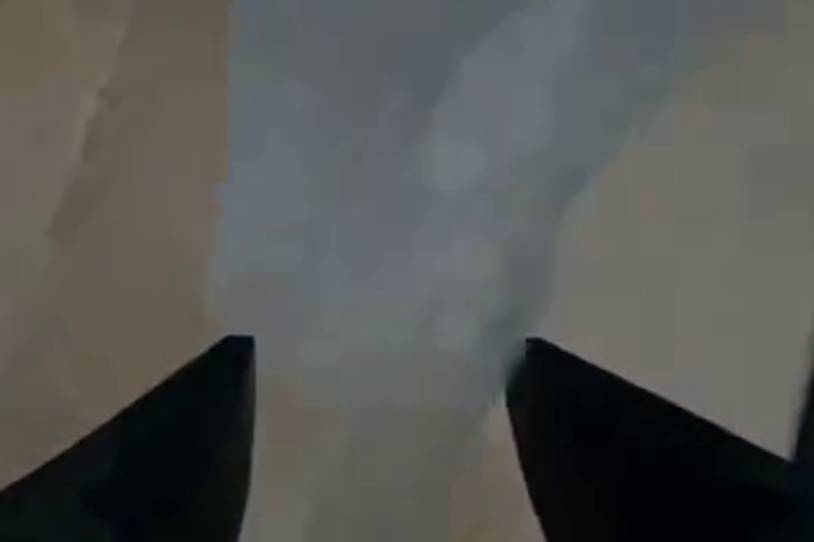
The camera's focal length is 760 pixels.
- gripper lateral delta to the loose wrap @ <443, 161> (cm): 2.6 right
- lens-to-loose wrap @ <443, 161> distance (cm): 20.4
